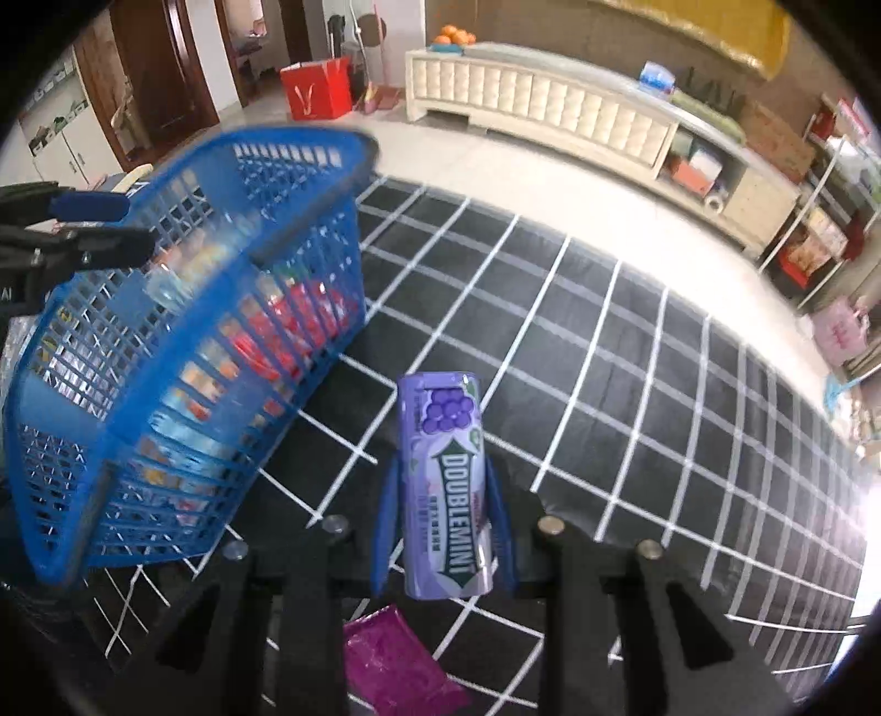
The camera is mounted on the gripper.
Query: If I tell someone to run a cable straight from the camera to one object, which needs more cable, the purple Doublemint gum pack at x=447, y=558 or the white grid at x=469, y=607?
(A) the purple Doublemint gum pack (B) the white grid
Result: (B)
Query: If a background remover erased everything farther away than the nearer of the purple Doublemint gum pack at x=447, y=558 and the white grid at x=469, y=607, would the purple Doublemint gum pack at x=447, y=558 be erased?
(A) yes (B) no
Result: (B)
